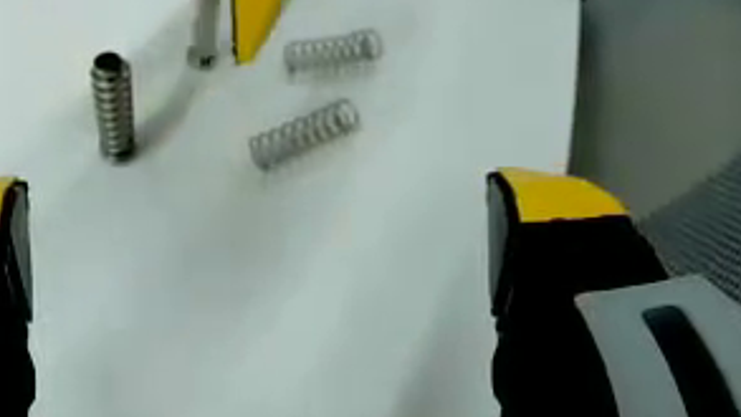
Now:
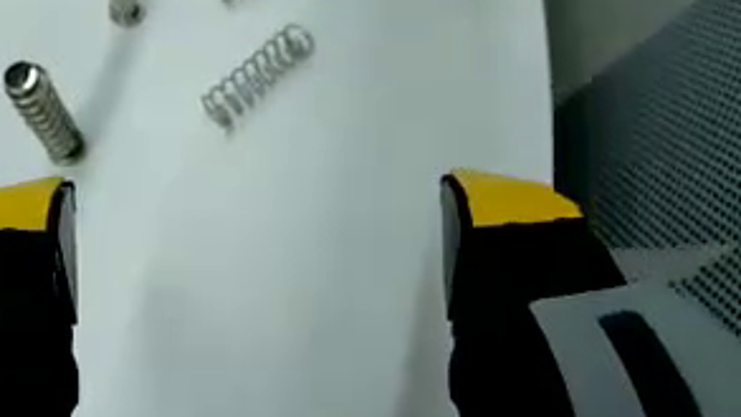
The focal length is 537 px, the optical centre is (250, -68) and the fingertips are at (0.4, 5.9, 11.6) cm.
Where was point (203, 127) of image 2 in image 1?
[246, 167]
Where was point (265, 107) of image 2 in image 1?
[305, 164]
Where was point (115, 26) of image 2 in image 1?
[188, 65]
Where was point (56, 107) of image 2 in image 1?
[127, 105]
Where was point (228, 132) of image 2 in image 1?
[267, 177]
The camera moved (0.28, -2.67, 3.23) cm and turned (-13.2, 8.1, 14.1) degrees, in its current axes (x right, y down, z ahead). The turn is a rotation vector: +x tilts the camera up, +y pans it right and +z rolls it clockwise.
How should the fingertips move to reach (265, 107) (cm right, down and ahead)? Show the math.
In image 1: (305, 164)
Lens distortion: too large to triangulate
Depth ≈ 21.5 cm
Right of the camera ≈ 0.6 cm
Down from the camera ≈ 7.3 cm
From the fingertips = (right, down, depth) - fingertips = (0.6, 7.3, 21.5) - (0.4, 5.9, 11.6) = (0.2, 1.4, 9.9) cm
If I closed now, would that point be between the fingertips? no
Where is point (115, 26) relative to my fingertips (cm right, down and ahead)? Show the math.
In image 1: (188, 65)
Lens distortion: small
Corrected for the turn = (188, 65) rotated by (13.2, -8.1, -14.1) degrees = (132, -39)
Shift in y = -39 - 26 = -65 px
Pixels from centre = -39 - (-68) = 29 px
Depth = (focal length × move down - pixels from centre × move ahead) / shift = (537 × (-2.67) - 29 × 3.23) / (-65) = (-1433.79 - 93.67) / (-65) = -1527.46 / (-65) = 23.5 cm
Right of the camera ≈ -6.1 cm
Down from the camera ≈ 4.2 cm
From the fingertips = (right, down, depth) - fingertips = (-6.1, 4.2, 23.5) - (0.4, 5.9, 11.6) = (-6.5, -1.7, 11.9) cm
If I closed now, would that point be between the fingertips? no
